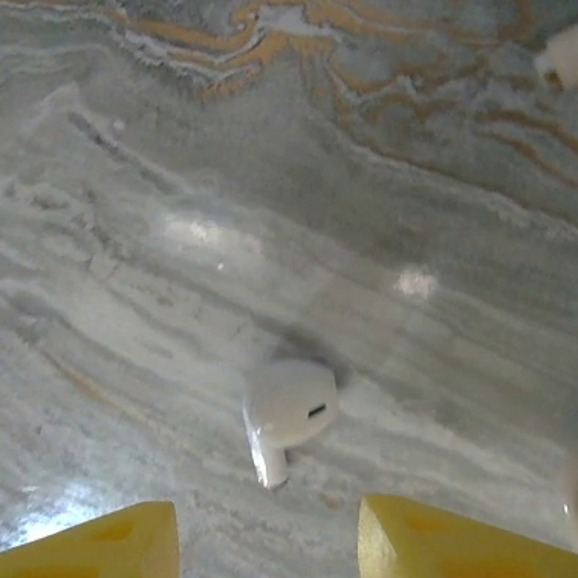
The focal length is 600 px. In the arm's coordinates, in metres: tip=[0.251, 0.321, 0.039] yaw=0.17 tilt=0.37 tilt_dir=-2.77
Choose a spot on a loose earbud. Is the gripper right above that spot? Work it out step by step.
Loose earbud: at (288, 410)
Going straight down, the gripper lands at: (300, 454)
Offset right in the picture: about -0.002 m
Offset up in the picture: about 0.012 m
Picture right, in the arm's axes = (cos(yaw), sin(yaw)) = (cos(0.17), sin(0.17)) = (0.986, 0.169)
Picture up, in the arm's axes = (-sin(yaw), cos(yaw)) = (-0.169, 0.986)
Move = offset right * picture right + offset up * picture up = -0.002 * (0.986, 0.169) + 0.012 * (-0.169, 0.986) = (-0.004, 0.011) m
Target = tip + move = (0.251, 0.321) + (-0.004, 0.011) = (0.247, 0.332) m
Distance to move = sqrt((-0.004)^2 + 0.011^2) = 0.012 m
Lined up (within 0.02 m)? 0.012 < 0.02, so yes
